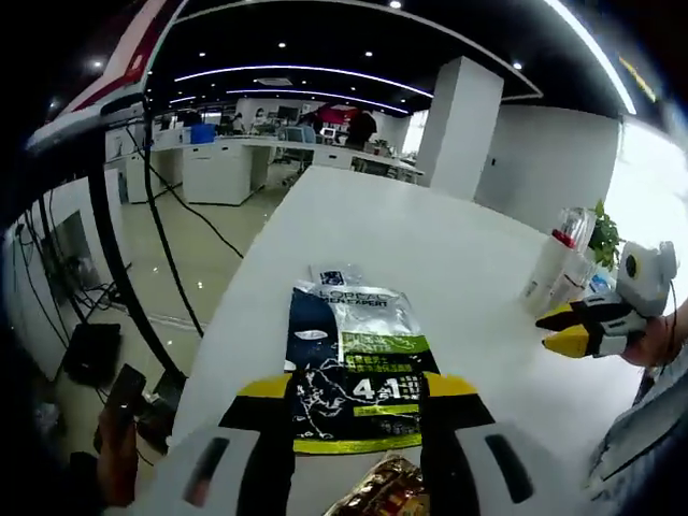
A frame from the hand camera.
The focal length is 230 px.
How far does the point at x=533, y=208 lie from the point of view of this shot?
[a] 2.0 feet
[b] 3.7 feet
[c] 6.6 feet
c
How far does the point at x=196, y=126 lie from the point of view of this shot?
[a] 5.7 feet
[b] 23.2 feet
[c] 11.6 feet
a
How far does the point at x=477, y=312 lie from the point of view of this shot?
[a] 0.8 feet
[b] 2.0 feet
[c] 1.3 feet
a
